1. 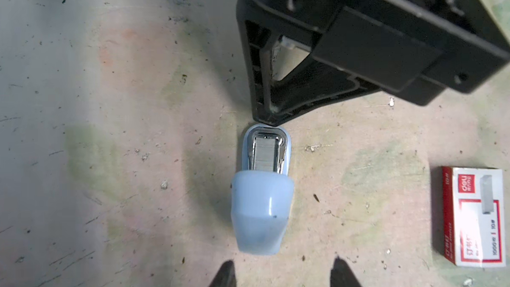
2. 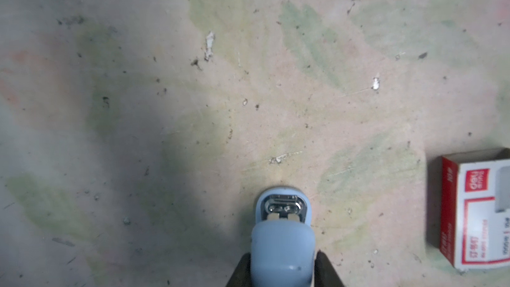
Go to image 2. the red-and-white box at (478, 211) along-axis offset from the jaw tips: 1.1 centimeters
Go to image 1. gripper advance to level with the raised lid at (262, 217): 2.9 centimeters
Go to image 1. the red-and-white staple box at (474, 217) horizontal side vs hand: Right
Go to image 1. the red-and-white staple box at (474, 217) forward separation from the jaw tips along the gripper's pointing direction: 5.7 centimeters
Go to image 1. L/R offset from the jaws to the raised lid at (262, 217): Left 0.7 centimeters
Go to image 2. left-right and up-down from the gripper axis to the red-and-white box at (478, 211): Right 9.1 centimeters, up 1.7 centimeters
